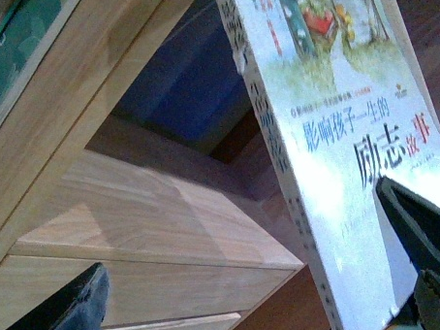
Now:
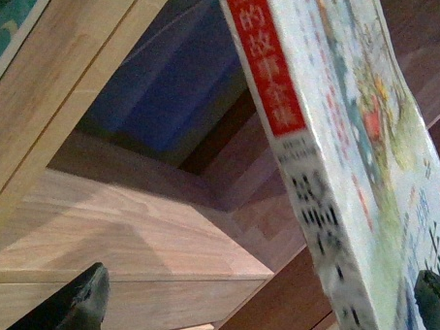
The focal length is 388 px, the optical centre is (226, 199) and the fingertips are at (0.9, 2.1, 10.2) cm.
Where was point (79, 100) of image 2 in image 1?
[128, 69]
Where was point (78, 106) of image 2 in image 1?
[125, 75]
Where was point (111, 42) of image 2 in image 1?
[161, 10]
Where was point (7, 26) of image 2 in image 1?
out of view
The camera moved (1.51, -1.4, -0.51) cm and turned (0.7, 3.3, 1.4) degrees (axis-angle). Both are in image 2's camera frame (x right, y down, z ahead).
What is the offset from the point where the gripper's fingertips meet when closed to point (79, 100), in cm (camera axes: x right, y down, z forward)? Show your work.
In image 1: (128, 69)
Lens distortion: small
Without the rotation = (128, 69) rotated by (-0.7, -3.3, -1.4) degrees = (101, 75)
Parallax in y = 75 - 100 = -25 px
Pixels from centre = 75 - 199 = -124 px
Depth = (focal length × move down - pixels from centre × move ahead) / parallax = (388 × (-1.4) - (-124) × (-0.51)) / (-25) = (-543.2 - 63.24) / (-25) = -606.44 / (-25) = 24.3 cm
Right of the camera = (x - centre x) × depth / focal length = (79 - 226) × 24.3 / 388 = -9.2 cm
Down from the camera = (y - centre y) × depth / focal length = (100 - 199) × 24.3 / 388 = -6.2 cm
From the fingertips = (right, down, depth) - fingertips = (-9.2, -6.2, 24.3) - (0.9, 2.1, 10.2) = (-10.1, -8.3, 14.1) cm
Between the fingers? no
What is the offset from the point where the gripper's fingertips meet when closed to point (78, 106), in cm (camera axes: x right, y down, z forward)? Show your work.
In image 1: (125, 75)
Lens distortion: small
Without the rotation = (125, 75) rotated by (-0.7, -3.3, -1.4) degrees = (98, 81)
Parallax in y = 81 - 106 = -25 px
Pixels from centre = 81 - 199 = -118 px
Depth = (focal length × move down - pixels from centre × move ahead) / parallax = (388 × (-1.4) - (-118) × (-0.51)) / (-25) = (-543.2 - 60.18) / (-25) = -603.38 / (-25) = 24.1 cm
Right of the camera = (x - centre x) × depth / focal length = (78 - 226) × 24.1 / 388 = -9.2 cm
Down from the camera = (y - centre y) × depth / focal length = (106 - 199) × 24.1 / 388 = -5.8 cm
From the fingertips = (right, down, depth) - fingertips = (-9.2, -5.8, 24.1) - (0.9, 2.1, 10.2) = (-10.1, -7.9, 13.9) cm
Between the fingers? no
